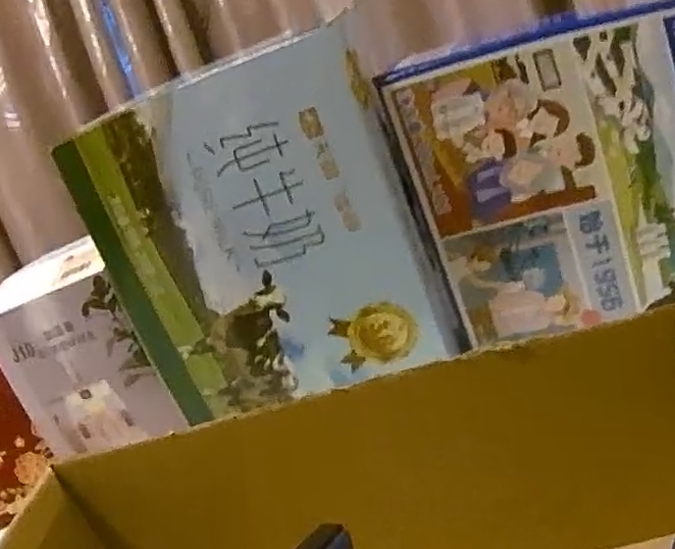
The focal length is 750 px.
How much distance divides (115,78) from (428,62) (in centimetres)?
106.6

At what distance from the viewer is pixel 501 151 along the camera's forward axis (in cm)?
48.0

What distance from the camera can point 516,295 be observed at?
51.9 cm

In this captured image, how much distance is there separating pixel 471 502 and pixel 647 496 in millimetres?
84

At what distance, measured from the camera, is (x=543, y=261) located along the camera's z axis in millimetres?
503

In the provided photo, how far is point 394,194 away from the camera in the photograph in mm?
470

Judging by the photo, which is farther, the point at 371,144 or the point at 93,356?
the point at 93,356

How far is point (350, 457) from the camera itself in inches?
13.52

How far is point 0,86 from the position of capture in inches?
57.24

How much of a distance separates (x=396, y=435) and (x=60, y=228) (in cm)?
138.7

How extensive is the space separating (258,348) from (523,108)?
0.774ft

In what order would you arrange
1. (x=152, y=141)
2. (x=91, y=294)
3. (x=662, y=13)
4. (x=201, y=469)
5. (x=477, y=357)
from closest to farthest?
(x=477, y=357) < (x=201, y=469) < (x=662, y=13) < (x=152, y=141) < (x=91, y=294)

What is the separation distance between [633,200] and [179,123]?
0.960 ft

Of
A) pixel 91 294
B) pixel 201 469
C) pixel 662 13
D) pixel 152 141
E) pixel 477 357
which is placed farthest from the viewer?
pixel 91 294

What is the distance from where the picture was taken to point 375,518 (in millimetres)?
357

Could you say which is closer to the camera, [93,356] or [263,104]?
[263,104]

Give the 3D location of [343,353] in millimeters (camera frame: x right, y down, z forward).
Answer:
(4, 53, 517)

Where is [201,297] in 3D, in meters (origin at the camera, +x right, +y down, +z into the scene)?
(-0.092, 0.014, 0.510)

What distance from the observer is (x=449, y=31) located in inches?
52.71

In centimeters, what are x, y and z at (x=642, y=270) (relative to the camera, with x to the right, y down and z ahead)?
(20.5, -0.5, 48.7)

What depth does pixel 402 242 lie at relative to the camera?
47.9 centimetres

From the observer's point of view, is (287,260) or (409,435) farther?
(287,260)

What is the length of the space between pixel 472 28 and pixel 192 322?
0.996 m
